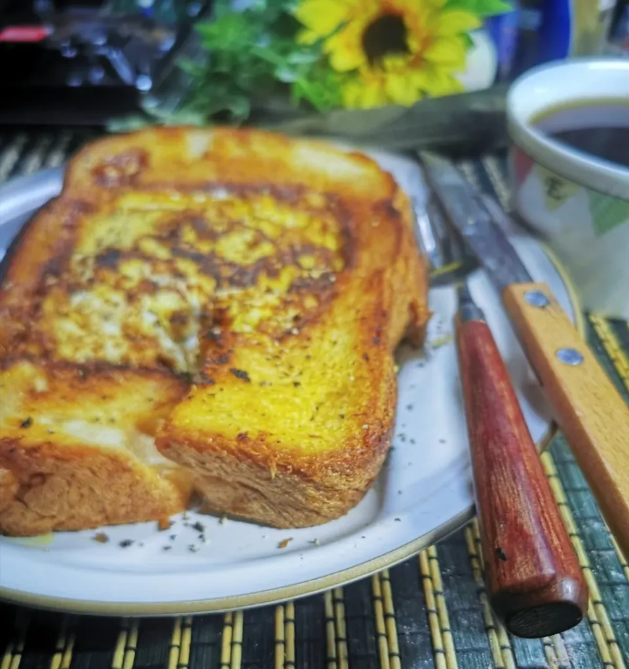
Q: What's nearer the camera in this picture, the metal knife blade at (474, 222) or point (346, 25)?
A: the metal knife blade at (474, 222)
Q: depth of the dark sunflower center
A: 40.8 centimetres
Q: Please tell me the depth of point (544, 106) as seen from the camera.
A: 35.2 centimetres
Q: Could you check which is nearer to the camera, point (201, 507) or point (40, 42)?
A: point (201, 507)
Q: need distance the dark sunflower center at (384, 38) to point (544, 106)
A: 9.0 centimetres
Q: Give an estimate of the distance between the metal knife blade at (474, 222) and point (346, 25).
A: 12.1 centimetres
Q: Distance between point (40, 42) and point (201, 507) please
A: 27.5 centimetres
